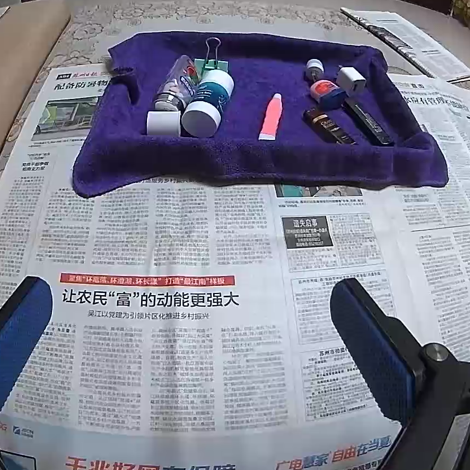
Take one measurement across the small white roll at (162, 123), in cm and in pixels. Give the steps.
True span ≈ 3.0 cm
Opposite edges: (146, 123), (180, 123)
Apparent span = 180 - 146 = 34 px
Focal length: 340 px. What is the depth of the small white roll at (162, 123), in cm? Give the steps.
Depth = focal length × true span / apparent span = 340 × 3.0 / 34 = 30.0 cm
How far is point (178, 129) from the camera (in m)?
0.304
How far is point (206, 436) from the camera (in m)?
0.170
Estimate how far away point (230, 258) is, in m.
0.251
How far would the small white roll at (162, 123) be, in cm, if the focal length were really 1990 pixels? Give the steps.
Depth = focal length × true span / apparent span = 1990 × 3.0 / 34 = 175.6 cm
